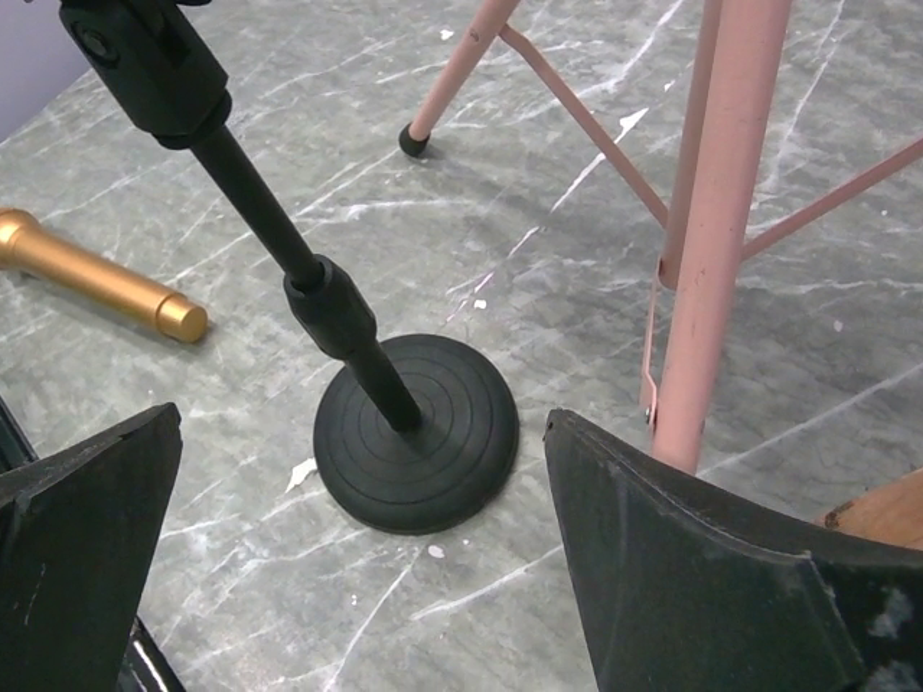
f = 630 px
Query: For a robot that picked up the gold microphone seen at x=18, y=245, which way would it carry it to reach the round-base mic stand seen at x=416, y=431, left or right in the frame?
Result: right
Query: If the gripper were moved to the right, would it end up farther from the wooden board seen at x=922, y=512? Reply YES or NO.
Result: NO
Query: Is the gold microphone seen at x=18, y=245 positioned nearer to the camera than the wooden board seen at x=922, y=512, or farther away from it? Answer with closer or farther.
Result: farther
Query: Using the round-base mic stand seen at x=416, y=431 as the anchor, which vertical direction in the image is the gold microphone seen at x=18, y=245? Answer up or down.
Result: up
